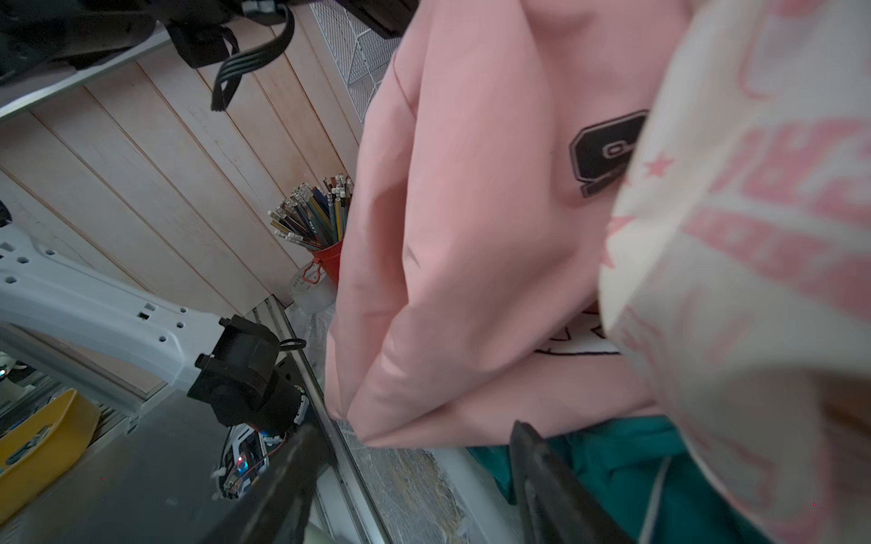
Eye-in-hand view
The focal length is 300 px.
(1) How far must I push the gripper forward so the fingertips line up with the pink fabric jacket (cm)? Number only.
Solution: 3.2
(2) Need to align with the pink fabric jacket: what's my horizontal and vertical correction (cm)? Number only. Count left and up as positive.
Solution: -1.8, +4.8
